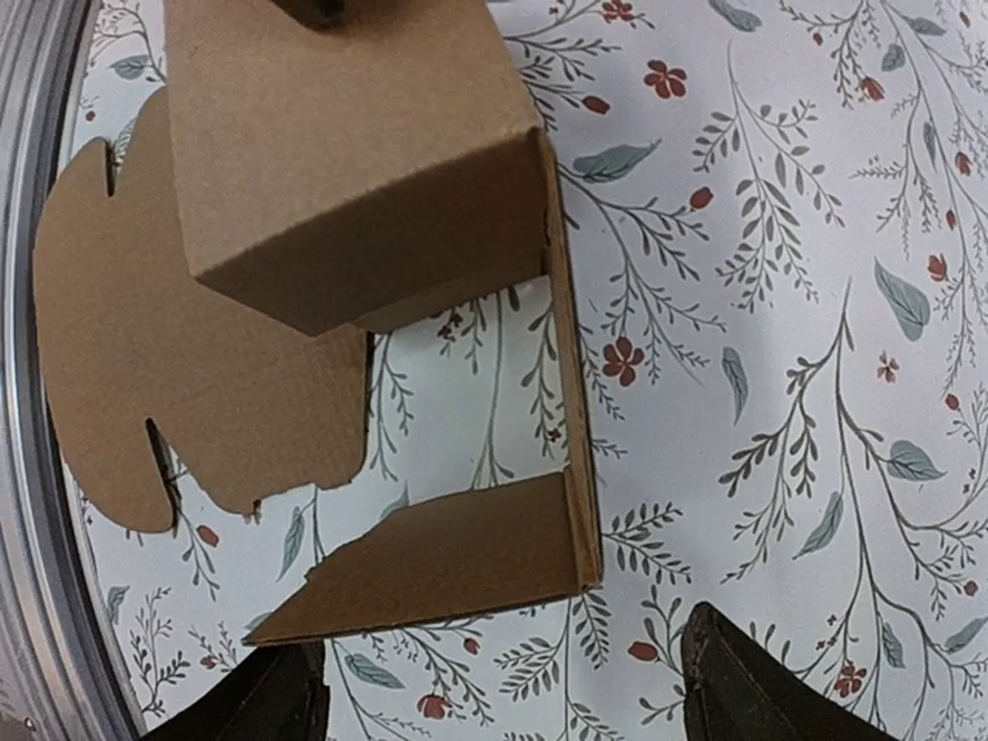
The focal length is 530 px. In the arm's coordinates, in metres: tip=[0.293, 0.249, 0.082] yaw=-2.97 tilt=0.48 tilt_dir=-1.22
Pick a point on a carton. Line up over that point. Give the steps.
Carton: at (156, 362)
Going straight down, the gripper lands at: (522, 537)
Error right in the image ≈ -0.141 m
Error up in the image ≈ 0.061 m
Image right, in the arm's axes = (cos(yaw), sin(yaw)) = (cos(-2.97), sin(-2.97)) = (-0.985, -0.171)
Image up, in the arm's axes = (-sin(yaw), cos(yaw)) = (0.171, -0.985)
Move = error right * image right + error up * image up = -0.141 * (-0.985, -0.171) + 0.061 * (0.171, -0.985) = (0.149, -0.036) m
Goal = tip + move = (0.293, 0.249) + (0.149, -0.036) = (0.442, 0.213) m
Length of the move = sqrt(0.149^2 + (-0.036)^2) = 0.153 m
Lined up already (within 0.02 m)? 0.153 >= 0.02, so no
